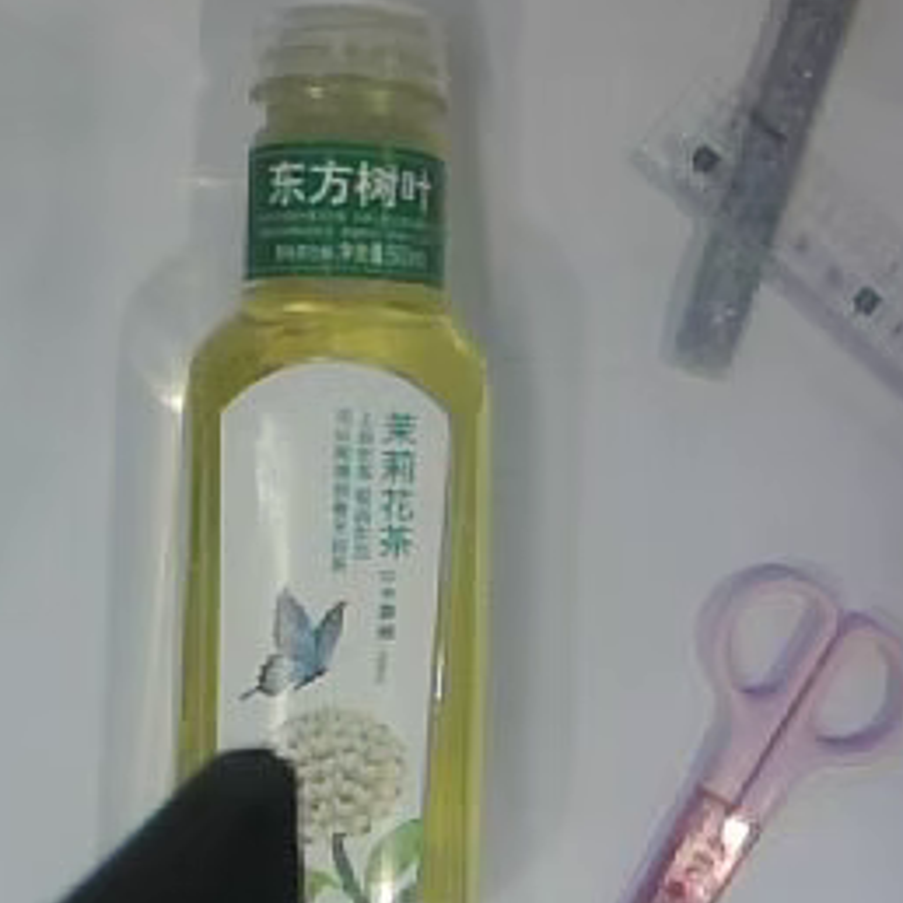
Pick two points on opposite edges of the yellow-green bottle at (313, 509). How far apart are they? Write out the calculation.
Actual size ≈ 5.7 cm
Opposite edges: (191, 507), (485, 514)
Size in pixels = √((485 - 191)² + (514 - 507)²) = 294 px
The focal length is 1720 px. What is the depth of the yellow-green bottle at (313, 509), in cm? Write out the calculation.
Distance = focal length · actual size / size in pixels = 1720 · 5.7 / 294 = 33.3 cm
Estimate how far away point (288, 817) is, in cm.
11.3
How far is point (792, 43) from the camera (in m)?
0.40
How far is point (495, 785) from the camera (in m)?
0.40
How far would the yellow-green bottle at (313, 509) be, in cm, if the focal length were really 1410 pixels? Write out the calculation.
Distance = focal length · actual size / size in pixels = 1410 · 5.7 / 294 = 27.3 cm
